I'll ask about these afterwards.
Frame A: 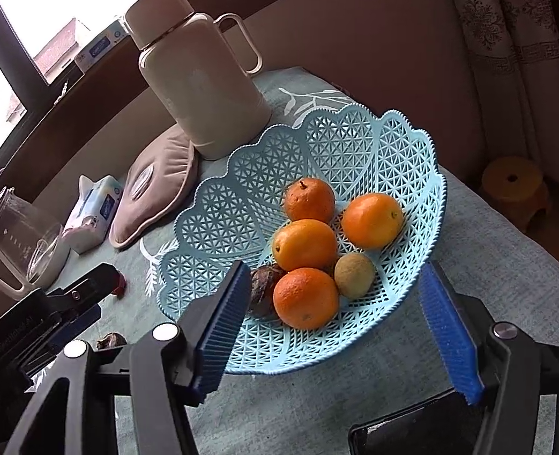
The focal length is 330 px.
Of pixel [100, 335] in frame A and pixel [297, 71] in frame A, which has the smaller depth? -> Closer: pixel [100, 335] in frame A
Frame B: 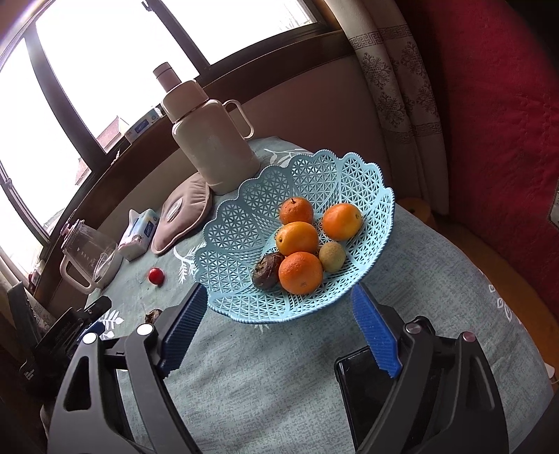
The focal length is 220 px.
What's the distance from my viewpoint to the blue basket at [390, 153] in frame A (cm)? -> Depth: 22.9 cm.
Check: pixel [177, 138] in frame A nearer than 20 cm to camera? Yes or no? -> no
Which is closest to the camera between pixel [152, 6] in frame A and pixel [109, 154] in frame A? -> That would be pixel [152, 6] in frame A.
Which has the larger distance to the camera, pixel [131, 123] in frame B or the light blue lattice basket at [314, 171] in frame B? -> It's pixel [131, 123] in frame B.
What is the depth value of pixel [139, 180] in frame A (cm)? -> 45.1 cm, roughly.
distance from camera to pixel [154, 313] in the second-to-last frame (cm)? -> Looks like 30.9 cm.
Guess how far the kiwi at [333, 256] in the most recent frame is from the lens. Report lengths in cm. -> Close to 18.6 cm.
